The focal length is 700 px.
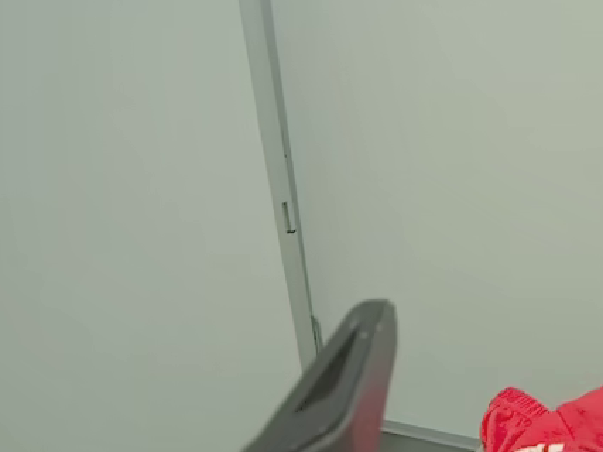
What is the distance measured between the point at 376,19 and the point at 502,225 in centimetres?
28.9

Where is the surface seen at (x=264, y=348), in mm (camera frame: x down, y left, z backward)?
(129, 37, -759)

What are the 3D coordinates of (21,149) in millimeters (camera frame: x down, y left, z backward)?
(-53, 194, -578)

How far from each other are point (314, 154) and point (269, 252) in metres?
0.25

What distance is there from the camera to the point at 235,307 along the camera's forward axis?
72.7 centimetres

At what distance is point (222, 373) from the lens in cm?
72.3

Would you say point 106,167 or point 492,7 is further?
point 492,7

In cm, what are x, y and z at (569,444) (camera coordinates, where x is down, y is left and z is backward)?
(7.8, -9.3, -22.7)

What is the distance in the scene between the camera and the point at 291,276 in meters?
0.79

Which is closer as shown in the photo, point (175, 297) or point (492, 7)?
point (175, 297)

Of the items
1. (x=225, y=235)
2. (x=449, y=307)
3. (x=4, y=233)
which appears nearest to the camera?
(x=4, y=233)

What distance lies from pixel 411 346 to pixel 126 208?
447mm

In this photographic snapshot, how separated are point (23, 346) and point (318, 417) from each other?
1.808ft

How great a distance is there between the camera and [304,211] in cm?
100.4

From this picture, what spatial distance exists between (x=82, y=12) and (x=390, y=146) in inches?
15.75

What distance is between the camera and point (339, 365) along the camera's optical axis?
92mm

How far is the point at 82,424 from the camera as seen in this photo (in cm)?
62.6

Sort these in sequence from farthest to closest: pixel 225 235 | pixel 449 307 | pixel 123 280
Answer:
pixel 449 307, pixel 225 235, pixel 123 280

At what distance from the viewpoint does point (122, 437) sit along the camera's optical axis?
652 mm

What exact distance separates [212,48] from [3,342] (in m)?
0.30

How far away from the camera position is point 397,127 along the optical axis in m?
0.88

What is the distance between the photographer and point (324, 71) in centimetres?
92.5
